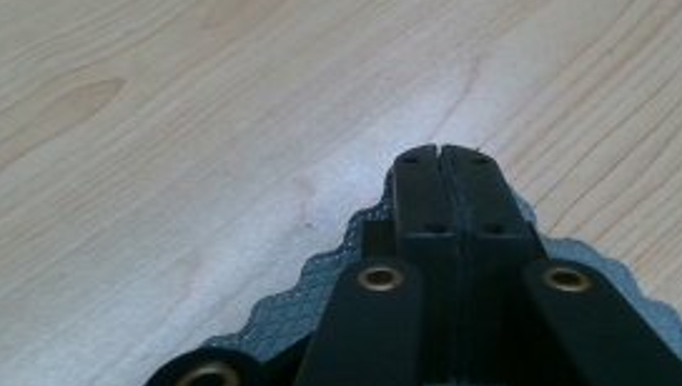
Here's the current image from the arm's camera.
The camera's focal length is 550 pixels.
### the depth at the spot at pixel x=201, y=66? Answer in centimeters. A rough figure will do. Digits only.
16

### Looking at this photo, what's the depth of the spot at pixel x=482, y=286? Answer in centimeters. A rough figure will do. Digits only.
8

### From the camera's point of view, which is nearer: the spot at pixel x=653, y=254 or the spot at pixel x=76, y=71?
spot at pixel x=653, y=254

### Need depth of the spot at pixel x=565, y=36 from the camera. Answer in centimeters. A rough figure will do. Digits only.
16

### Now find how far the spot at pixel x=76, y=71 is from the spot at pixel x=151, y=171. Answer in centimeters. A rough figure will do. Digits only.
4

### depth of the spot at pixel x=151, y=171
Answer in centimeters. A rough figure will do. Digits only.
14

